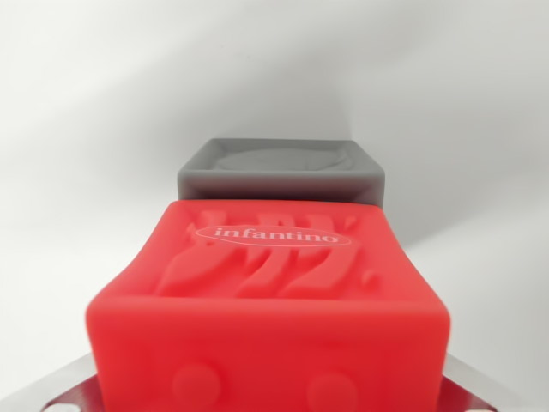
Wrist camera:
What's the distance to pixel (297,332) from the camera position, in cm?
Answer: 6.9 cm.
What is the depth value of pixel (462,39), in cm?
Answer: 14.9 cm.
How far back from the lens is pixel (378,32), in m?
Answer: 0.149 m.
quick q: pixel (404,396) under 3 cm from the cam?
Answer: Nope.
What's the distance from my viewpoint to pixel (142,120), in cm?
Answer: 16.0 cm.
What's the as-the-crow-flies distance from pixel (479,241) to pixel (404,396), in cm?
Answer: 11.4 cm.
